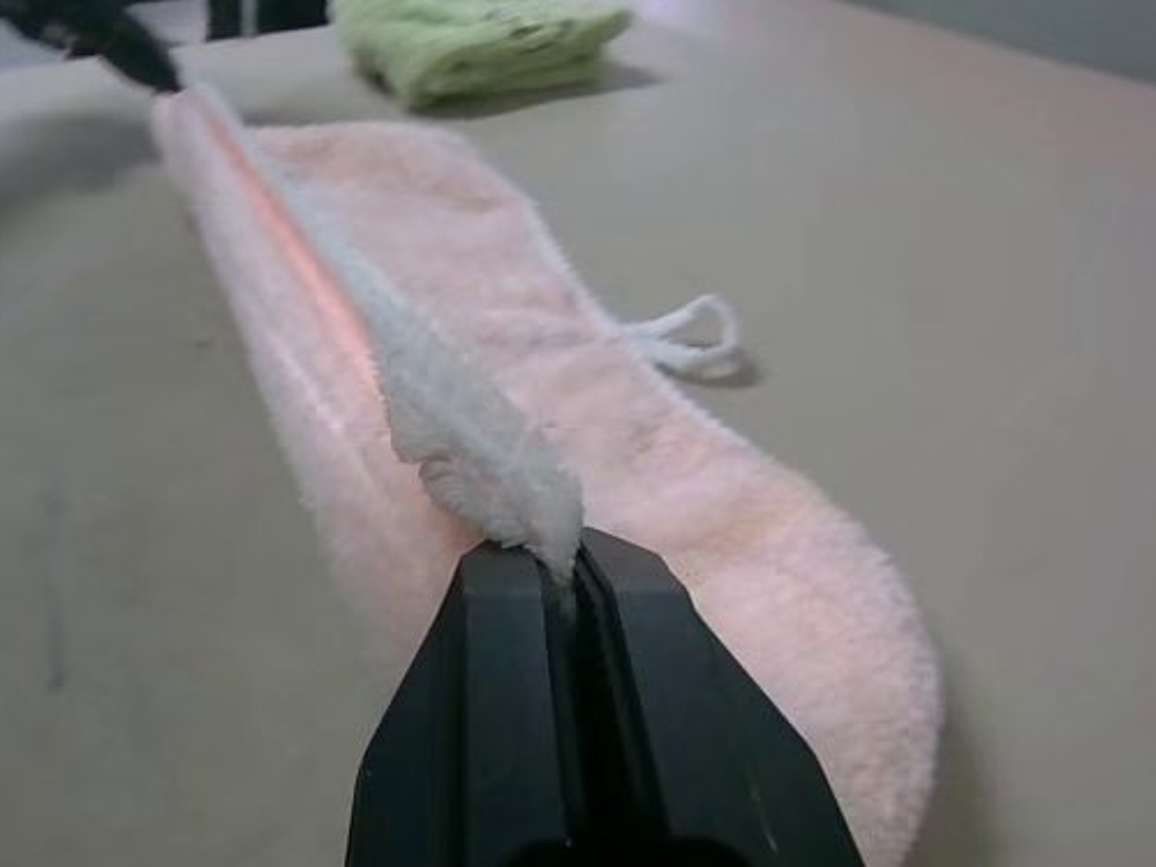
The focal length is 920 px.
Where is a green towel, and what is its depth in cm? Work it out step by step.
Position in the image: (456, 38)
Endpoints: (339, 28), (599, 60)
Span in the image = √((599 − 339)² + (60 − 28)²) = 262 px
Actual span ≈ 16.8 cm
Depth = focal length × actual span / span in the image = 920 × 16.8 / 262 = 59.0 cm
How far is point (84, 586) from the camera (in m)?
0.240
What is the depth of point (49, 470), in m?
0.277
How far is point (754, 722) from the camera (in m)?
0.067
